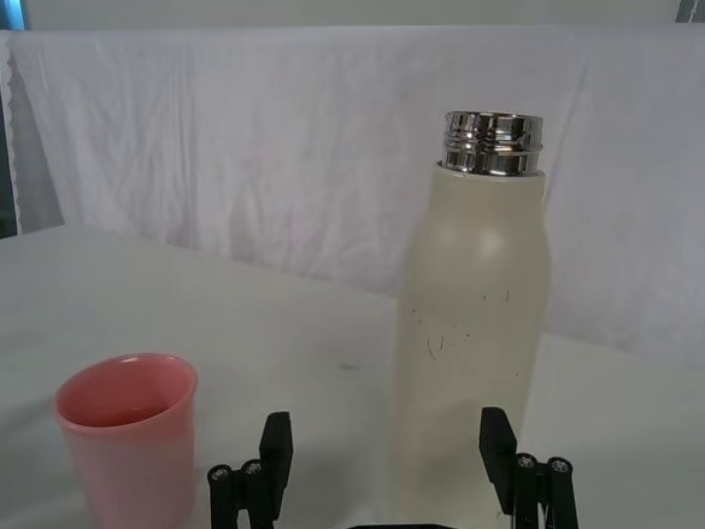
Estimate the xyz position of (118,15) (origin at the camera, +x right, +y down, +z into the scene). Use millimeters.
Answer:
(-431, -461, 890)

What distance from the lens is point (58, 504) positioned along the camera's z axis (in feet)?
0.92

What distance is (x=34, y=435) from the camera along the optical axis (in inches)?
13.13

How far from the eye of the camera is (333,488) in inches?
11.62

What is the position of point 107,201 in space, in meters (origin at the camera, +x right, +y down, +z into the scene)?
(-0.432, -0.111, 0.850)

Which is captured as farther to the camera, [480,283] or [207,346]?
[207,346]

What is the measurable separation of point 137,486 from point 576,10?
728 mm

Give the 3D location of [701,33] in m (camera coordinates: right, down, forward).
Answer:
(0.321, -0.213, 0.425)

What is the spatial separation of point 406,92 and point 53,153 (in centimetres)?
68.8

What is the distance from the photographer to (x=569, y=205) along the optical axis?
510 mm

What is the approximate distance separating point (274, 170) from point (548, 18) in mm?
435

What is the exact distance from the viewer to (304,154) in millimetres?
646

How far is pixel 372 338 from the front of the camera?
0.48 meters

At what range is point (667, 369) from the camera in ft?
1.45

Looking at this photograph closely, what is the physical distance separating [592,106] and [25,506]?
56.4 centimetres

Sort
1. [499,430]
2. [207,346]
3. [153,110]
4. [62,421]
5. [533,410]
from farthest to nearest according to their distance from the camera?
[153,110] > [207,346] > [533,410] > [62,421] > [499,430]

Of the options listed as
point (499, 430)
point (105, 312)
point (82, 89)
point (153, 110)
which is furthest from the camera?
point (82, 89)

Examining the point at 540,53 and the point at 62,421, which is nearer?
the point at 62,421

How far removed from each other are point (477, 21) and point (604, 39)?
256 mm

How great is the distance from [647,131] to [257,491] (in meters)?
0.49

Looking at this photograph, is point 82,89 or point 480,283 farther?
point 82,89

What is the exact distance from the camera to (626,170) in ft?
1.57

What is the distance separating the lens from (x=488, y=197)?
186 millimetres
